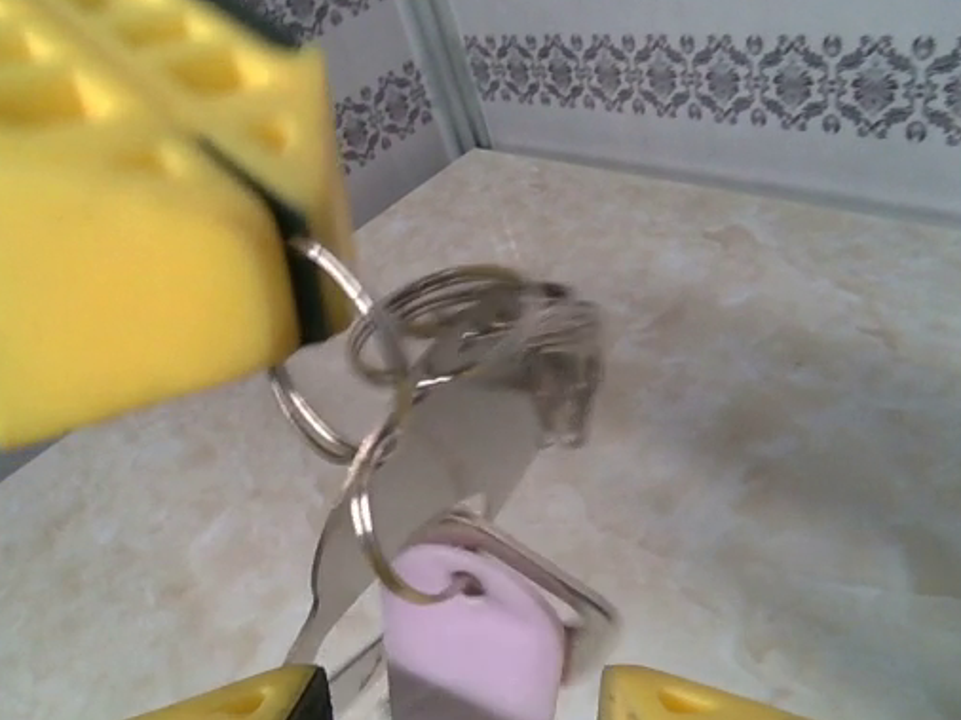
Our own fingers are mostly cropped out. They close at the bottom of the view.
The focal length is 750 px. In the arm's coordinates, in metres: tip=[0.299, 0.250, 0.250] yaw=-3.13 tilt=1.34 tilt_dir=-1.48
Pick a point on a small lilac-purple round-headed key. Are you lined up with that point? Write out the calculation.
Small lilac-purple round-headed key: pixel (477, 658)
Going straight down, the gripper lands: below the image
Offset right in the image ≈ -0.006 m
Offset up in the image ≈ 0.025 m
Image right, in the arm's axes = (cos(yaw), sin(yaw)) = (cos(-3.13), sin(-3.13)) = (-1.000, -0.012)
Image up, in the arm's axes = (-sin(yaw), cos(yaw)) = (0.012, -1.000)
Move = offset right × image right + offset up × image up = -0.006 × (-1.000, -0.012) + 0.025 × (0.012, -1.000) = (0.006, -0.025) m
Goal = tip + move = (0.299, 0.250) + (0.006, -0.025) = (0.305, 0.225) m
Distance to move = √(0.006² + (-0.025)²) = 0.026 m
Lined up (within 0.02 m)? 0.026 ≥ 0.02, so no
